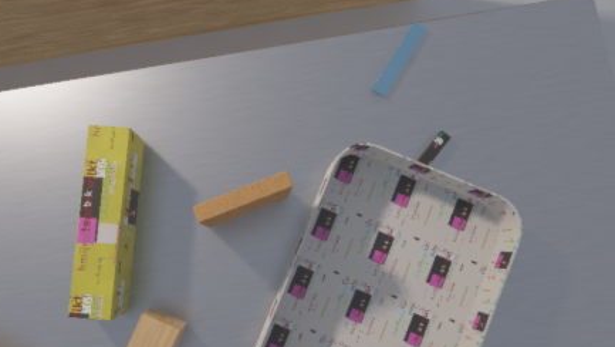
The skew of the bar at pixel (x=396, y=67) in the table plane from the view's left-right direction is 58°.
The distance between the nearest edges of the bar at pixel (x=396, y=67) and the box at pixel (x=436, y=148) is 0.086 m.
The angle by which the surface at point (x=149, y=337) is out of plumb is 90°.
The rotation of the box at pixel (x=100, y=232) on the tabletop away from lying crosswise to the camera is 86°.
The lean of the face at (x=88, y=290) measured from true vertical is 90°.
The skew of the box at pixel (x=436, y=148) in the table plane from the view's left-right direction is 51°.
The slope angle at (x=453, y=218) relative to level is 0°.
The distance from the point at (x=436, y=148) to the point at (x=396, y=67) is 0.119 m.
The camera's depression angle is 82°.
